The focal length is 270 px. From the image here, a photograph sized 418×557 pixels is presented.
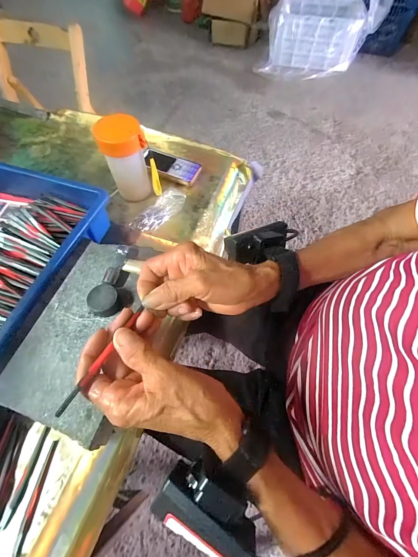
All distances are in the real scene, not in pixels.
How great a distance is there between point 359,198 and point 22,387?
138.8cm

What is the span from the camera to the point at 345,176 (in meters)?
1.311

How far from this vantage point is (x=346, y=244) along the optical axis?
11.56 inches

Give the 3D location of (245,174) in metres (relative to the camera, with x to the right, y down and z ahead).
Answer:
(0.078, -0.224, 0.579)

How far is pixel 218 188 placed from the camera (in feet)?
1.724

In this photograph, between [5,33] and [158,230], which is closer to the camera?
[158,230]

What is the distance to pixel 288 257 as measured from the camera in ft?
0.893

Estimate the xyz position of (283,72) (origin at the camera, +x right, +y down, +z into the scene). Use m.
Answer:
(0.489, -1.363, 1.780)

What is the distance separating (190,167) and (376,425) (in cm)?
49.5

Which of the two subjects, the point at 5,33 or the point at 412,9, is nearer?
the point at 5,33

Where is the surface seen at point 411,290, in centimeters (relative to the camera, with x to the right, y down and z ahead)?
(16.1, 1.0, 21.5)

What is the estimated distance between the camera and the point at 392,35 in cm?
172.9

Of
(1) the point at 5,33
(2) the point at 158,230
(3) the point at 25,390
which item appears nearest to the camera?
(3) the point at 25,390

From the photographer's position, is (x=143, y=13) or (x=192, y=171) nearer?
(x=192, y=171)

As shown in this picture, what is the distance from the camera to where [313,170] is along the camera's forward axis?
132.8cm

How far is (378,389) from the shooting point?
21.0 cm

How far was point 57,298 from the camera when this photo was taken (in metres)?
0.355

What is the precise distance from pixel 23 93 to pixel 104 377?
1271mm

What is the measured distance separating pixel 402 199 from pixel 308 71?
3.712 ft

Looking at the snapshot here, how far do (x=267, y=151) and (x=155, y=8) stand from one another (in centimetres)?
169.7

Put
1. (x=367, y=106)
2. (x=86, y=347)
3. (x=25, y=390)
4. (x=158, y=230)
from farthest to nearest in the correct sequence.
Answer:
(x=367, y=106) → (x=158, y=230) → (x=25, y=390) → (x=86, y=347)

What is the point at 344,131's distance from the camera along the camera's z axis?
1475 mm

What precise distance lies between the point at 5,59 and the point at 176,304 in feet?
4.017
